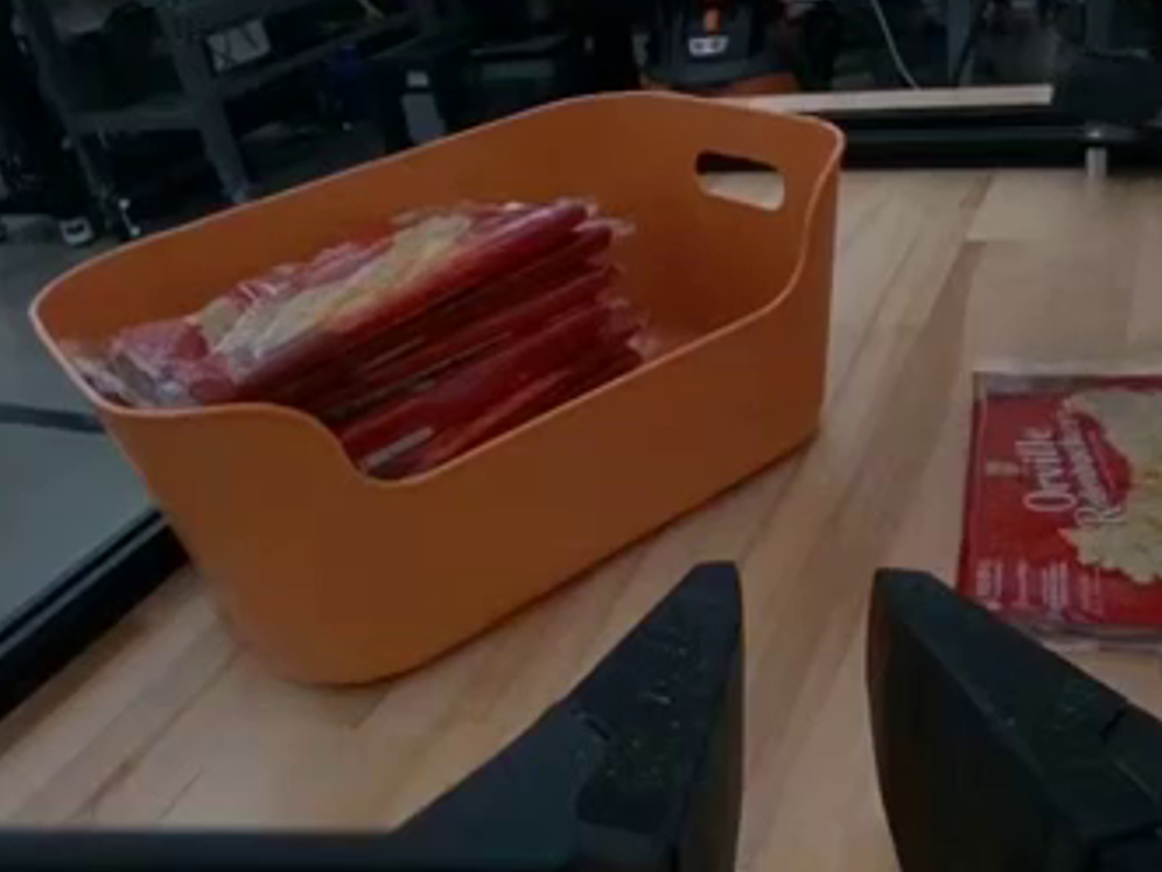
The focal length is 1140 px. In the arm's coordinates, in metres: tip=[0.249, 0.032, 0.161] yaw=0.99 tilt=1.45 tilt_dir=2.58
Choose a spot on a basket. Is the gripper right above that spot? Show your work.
Basket: at (463, 541)
Where the gripper would land: below the image
Gap right in the image ≈ -0.104 m
Gap up in the image ≈ 0.215 m
Image right, in the arm's axes = (cos(yaw), sin(yaw)) = (cos(0.99), sin(0.99)) = (0.549, 0.836)
Image up, in the arm's axes = (-sin(yaw), cos(yaw)) = (-0.836, 0.549)
Move = gap right * image right + gap up * image up = -0.104 * (0.549, 0.836) + 0.215 * (-0.836, 0.549) = (-0.237, 0.031) m
Target = tip + move = (0.249, 0.032) + (-0.237, 0.031) = (0.012, 0.063) m
Length of the move = sqrt((-0.237)^2 + 0.031^2) = 0.239 m
Lined up (within 0.02 m)? 0.239 >= 0.02, so no
